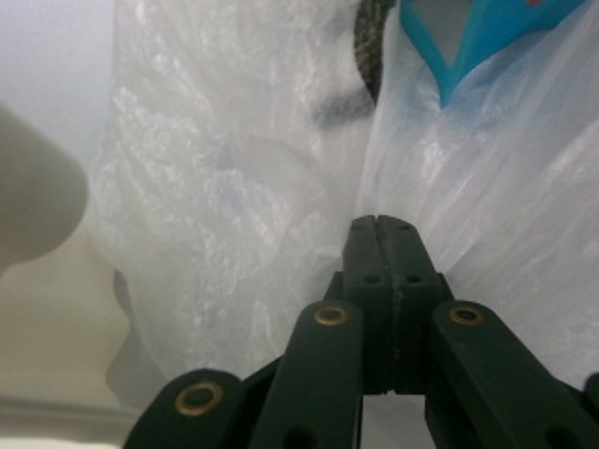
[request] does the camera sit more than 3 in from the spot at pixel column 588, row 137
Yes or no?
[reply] Yes
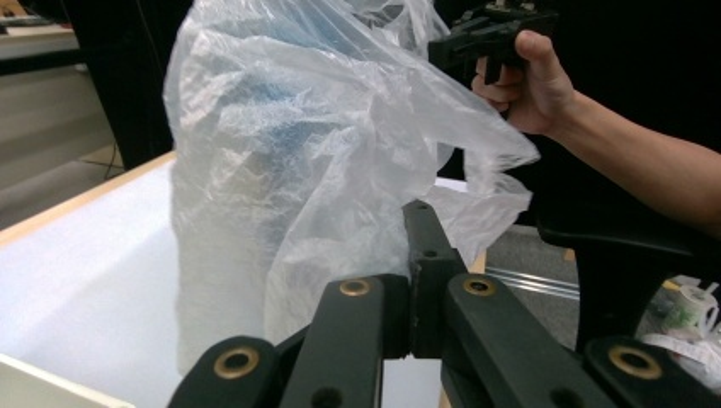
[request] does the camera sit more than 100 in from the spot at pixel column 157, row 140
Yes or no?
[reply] No
